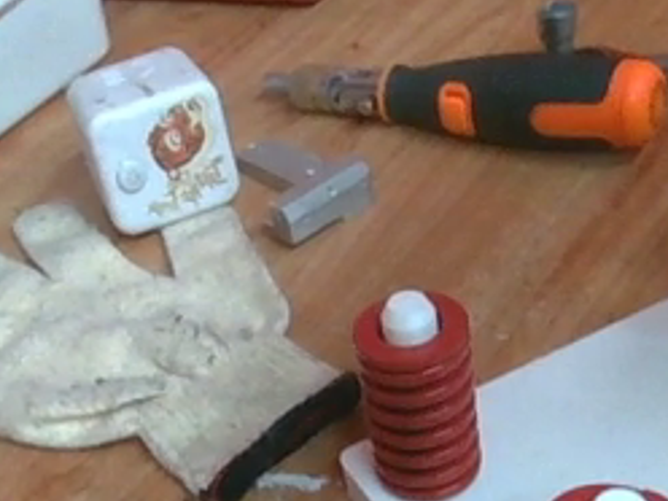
**Question:** In this image, is the small white cube at [149, 111] narrower than 0.02 m? Answer in JSON.
**Answer:** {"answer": false}

**Question:** Which is farther from the spot the photo was taken from, the small white cube at [149, 111] or the small red spring at [418, 386]? Answer in JSON.
**Answer:** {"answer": "small white cube"}

**Question:** What distance is the work glove from the camera at? I need it in m. Answer in JSON.
**Answer:** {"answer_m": 0.392}

